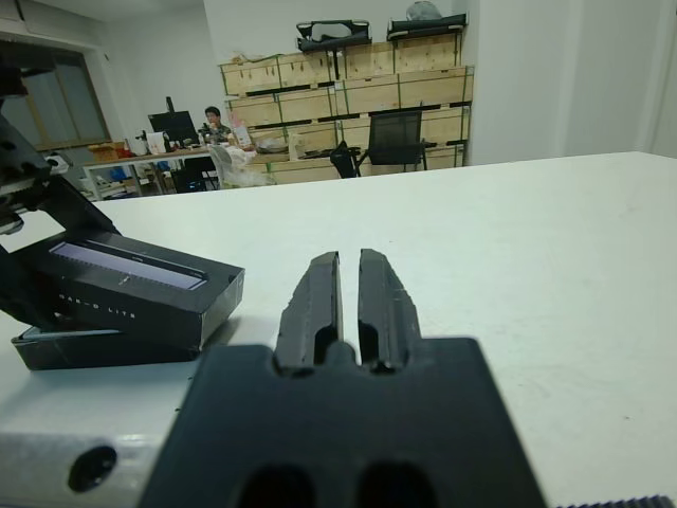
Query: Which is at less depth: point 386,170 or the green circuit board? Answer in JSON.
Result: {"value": null}
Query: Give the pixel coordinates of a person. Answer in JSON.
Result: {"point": [215, 122]}
